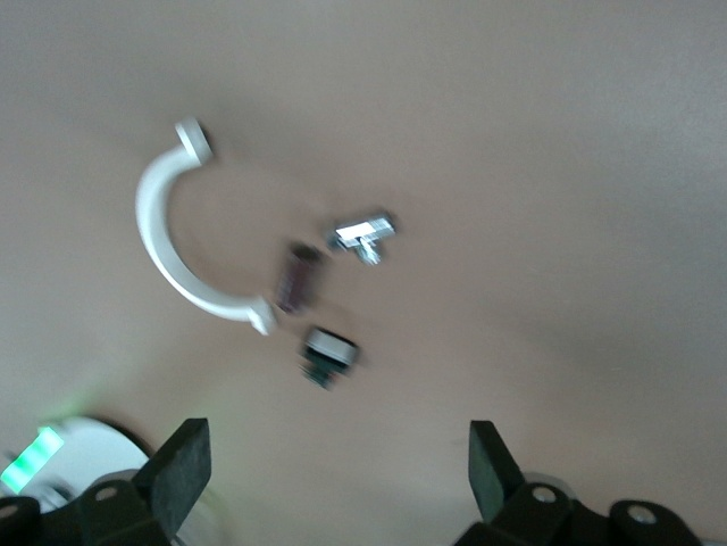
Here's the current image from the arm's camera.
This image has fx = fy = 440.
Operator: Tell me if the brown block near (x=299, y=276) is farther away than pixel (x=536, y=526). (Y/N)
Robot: Y.
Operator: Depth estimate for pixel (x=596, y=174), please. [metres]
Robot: Estimated at 0.327 metres.
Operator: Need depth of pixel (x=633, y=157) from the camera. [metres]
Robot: 0.317 metres, roughly.
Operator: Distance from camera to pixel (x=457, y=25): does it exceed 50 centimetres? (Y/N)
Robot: N.
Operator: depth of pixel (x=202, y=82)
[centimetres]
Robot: About 35.3 centimetres.
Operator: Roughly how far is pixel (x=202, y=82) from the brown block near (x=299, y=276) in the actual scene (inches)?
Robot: Straight line: 7.0 inches.
